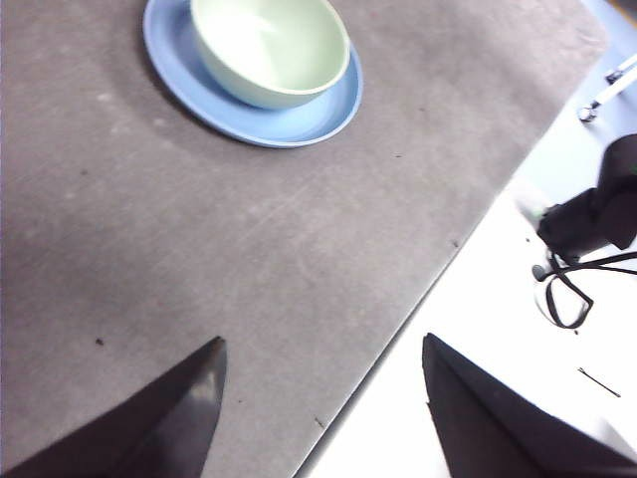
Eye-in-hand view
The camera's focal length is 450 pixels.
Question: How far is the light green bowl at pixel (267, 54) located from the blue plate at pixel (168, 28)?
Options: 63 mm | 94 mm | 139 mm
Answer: 94 mm

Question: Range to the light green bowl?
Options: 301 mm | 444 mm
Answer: 444 mm

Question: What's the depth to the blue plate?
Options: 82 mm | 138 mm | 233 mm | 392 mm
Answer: 392 mm

